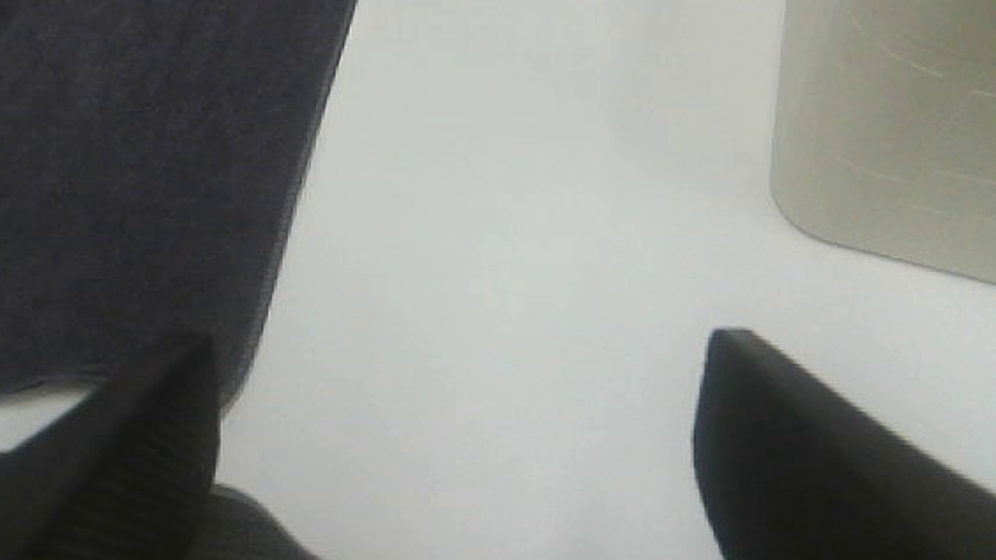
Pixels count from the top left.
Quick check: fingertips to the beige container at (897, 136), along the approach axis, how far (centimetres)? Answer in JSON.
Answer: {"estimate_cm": 25.6}
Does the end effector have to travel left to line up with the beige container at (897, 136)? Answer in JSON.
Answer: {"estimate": false}
